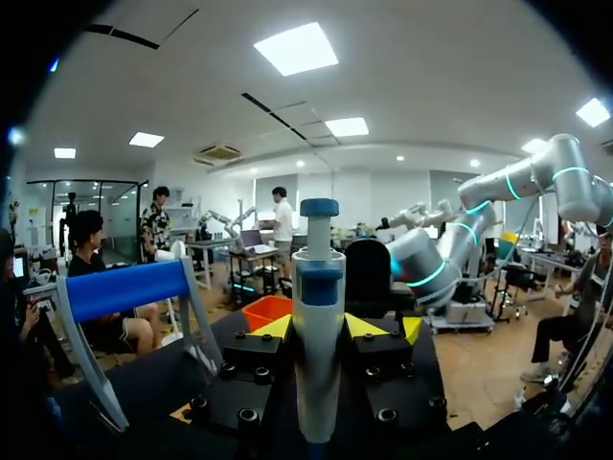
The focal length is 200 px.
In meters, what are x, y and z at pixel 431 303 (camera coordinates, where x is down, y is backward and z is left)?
(0.135, -0.368, -0.245)

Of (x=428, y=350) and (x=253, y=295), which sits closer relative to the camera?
(x=428, y=350)

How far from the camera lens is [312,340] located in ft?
0.290

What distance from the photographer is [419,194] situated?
4595 mm

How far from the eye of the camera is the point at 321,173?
5436mm

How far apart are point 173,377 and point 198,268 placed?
407.2 cm

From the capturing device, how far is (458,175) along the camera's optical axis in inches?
164.16

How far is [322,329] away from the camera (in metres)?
0.087

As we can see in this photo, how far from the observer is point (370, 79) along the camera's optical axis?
161.0 cm

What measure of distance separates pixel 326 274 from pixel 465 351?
204.4 cm

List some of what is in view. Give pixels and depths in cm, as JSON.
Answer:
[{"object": "pipette", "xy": [318, 335], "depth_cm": 8.8}]

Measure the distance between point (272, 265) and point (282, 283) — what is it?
1.131 m

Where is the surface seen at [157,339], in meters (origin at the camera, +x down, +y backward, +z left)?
(0.975, -1.350, 1.543)

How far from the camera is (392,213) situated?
15.813 feet

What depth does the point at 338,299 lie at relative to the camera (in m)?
0.088

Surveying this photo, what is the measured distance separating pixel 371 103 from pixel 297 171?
346.6cm

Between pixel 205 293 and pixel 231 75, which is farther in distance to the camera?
pixel 205 293

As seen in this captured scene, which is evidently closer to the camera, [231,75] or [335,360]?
[335,360]
